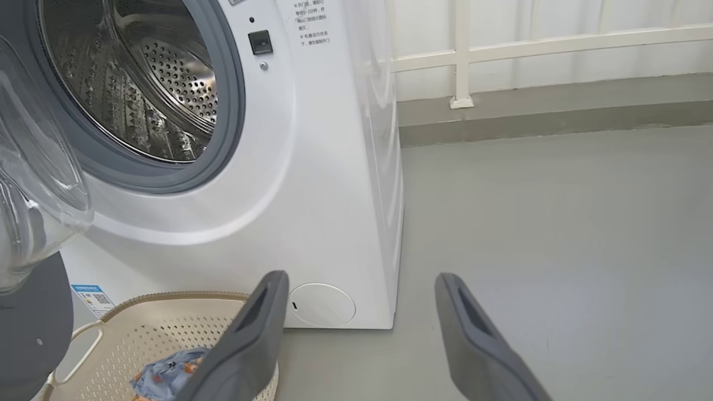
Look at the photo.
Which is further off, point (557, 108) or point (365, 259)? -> point (557, 108)
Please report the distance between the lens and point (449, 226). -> roughly 79.4 cm
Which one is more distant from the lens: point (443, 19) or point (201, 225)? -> point (443, 19)
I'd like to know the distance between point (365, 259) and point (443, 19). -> roughly 85.4 cm
